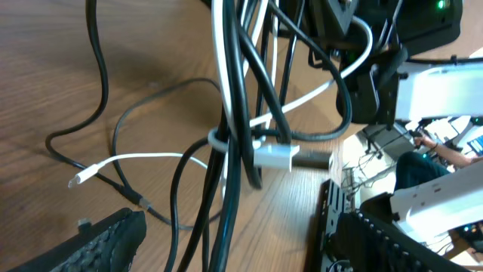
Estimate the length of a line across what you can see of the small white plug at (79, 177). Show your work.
Physical size ≈ 4.1 cm
Edge pixels: (68, 185), (99, 165)
Size in pixels = √((99 − 68)² + (185 − 165)²) = 37 px
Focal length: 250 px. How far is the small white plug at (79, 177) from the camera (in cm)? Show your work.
Distance from the camera = focal length × physical size / size in pixels = 250 × 4.1 / 37 = 27.7 cm
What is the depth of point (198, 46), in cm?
63.7
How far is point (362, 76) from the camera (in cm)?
25.6
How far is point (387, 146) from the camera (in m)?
3.482
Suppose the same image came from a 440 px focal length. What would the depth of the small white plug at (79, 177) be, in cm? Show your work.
Distance from the camera = focal length × physical size / size in pixels = 440 × 4.1 / 37 = 48.8 cm
